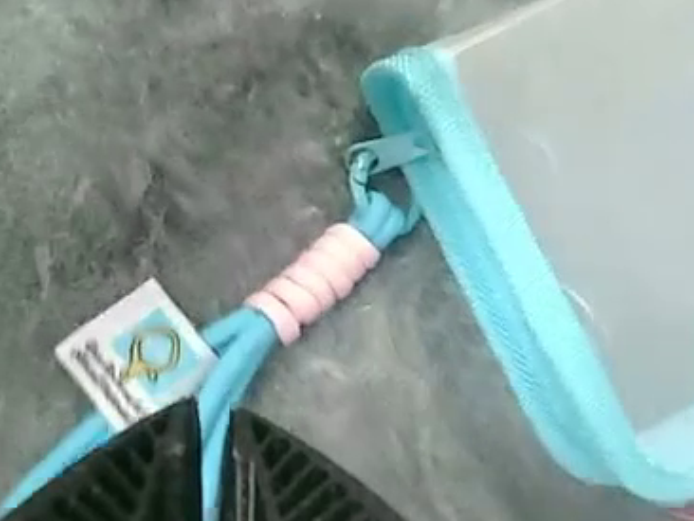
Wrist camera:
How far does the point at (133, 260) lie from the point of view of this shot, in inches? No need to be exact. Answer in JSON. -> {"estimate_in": 8}
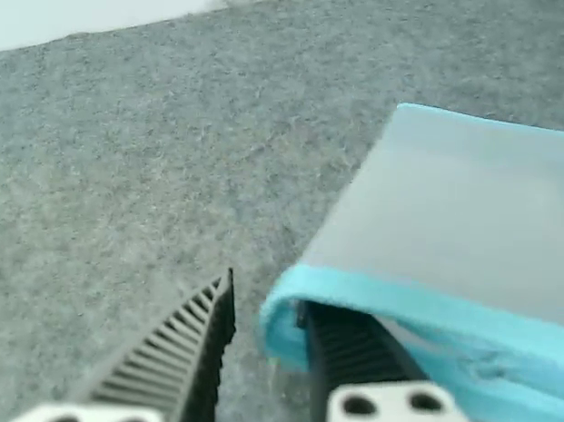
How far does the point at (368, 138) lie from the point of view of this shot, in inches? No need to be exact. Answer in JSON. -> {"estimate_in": 11}
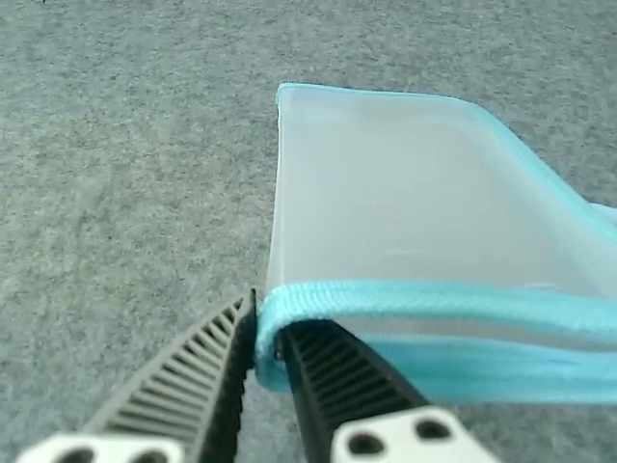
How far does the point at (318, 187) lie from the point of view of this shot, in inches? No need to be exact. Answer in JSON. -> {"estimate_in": 9}
